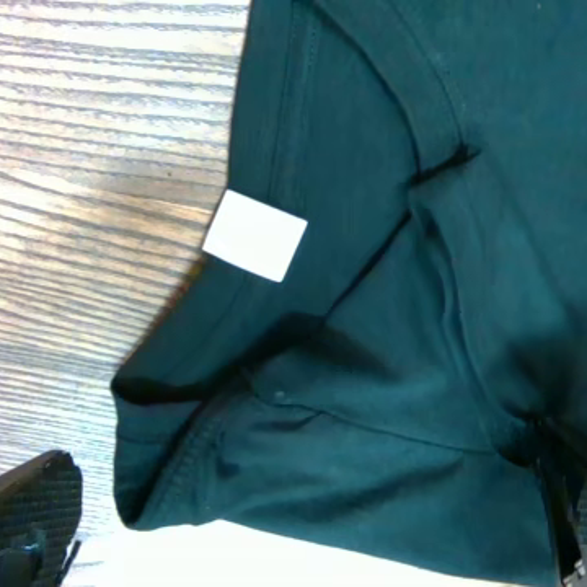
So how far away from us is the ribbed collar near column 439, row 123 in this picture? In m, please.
Approximately 0.213 m.

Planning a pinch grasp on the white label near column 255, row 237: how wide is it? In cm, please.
Approximately 3.5 cm.

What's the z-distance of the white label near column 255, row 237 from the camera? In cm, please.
Approximately 21.6 cm.

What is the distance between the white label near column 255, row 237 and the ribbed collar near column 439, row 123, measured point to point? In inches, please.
Approximately 3.4 in.

